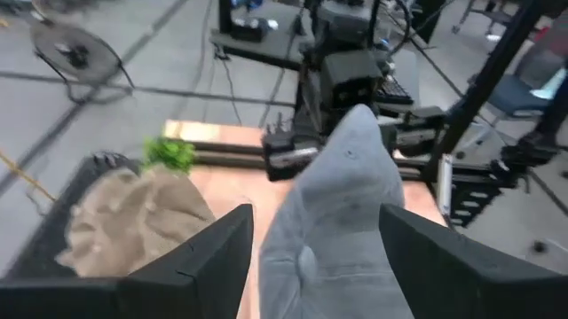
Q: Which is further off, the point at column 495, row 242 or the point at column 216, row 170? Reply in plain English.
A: the point at column 495, row 242
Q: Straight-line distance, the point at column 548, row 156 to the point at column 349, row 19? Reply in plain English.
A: 30.5 inches
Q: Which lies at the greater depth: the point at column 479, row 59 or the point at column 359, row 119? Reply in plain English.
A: It would be the point at column 479, row 59.
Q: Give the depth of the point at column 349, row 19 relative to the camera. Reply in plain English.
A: Its depth is about 11.5 inches.
